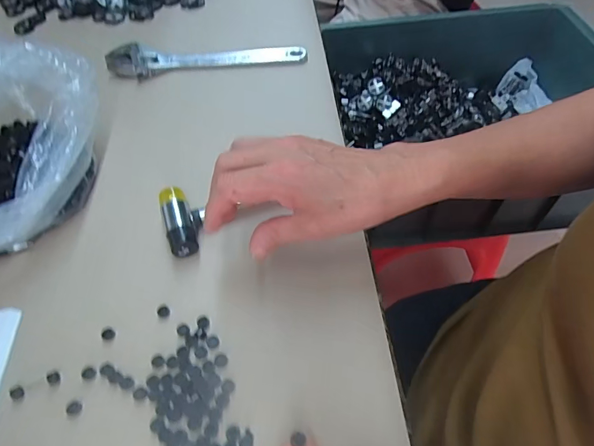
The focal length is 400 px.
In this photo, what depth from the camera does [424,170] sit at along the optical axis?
271mm

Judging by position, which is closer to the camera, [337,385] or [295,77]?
[337,385]

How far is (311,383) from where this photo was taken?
28.0 cm

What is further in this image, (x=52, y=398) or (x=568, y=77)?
(x=568, y=77)

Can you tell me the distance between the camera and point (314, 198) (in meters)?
0.254

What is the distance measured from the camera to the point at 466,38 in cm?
69.8

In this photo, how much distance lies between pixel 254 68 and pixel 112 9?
0.862 ft

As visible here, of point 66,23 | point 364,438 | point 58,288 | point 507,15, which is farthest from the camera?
point 507,15

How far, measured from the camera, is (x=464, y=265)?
2.857 ft

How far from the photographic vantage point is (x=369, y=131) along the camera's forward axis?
0.639m

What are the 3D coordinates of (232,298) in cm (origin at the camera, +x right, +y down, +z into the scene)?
(-5.0, 5.9, 31.0)

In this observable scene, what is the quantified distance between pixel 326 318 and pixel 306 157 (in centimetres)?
12.5

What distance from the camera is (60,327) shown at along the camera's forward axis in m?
0.306

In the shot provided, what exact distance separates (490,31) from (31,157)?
0.717 m

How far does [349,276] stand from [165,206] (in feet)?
0.541

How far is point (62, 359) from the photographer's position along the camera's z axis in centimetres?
28.9

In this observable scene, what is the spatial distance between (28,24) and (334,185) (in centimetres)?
57.5

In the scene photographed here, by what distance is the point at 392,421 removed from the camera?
0.263m

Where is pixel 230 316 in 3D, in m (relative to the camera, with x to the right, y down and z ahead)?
(-0.050, 0.070, 0.302)

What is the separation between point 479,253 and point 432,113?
39.2 cm

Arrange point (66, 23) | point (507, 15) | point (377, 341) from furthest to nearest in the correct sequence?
1. point (507, 15)
2. point (66, 23)
3. point (377, 341)

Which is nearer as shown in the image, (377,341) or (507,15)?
(377,341)

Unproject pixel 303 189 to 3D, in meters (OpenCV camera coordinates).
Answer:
(0.004, -0.021, 0.251)
